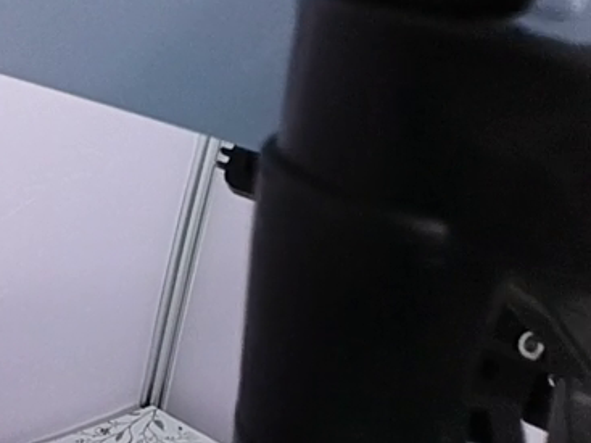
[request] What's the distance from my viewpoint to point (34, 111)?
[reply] 54.0 cm
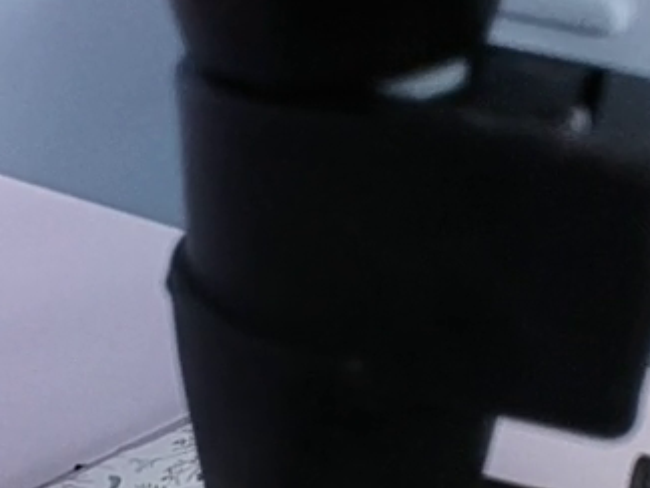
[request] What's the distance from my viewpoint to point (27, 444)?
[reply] 58.1 cm
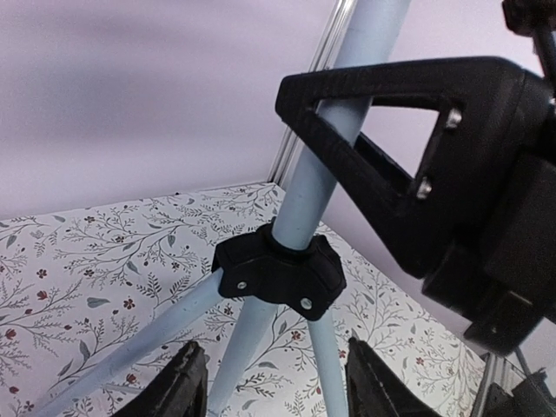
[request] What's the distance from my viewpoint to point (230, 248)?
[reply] 12.8 cm
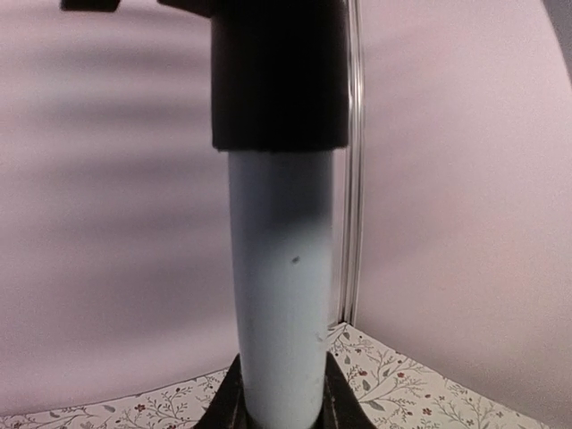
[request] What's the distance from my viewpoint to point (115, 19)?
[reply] 34.8 cm
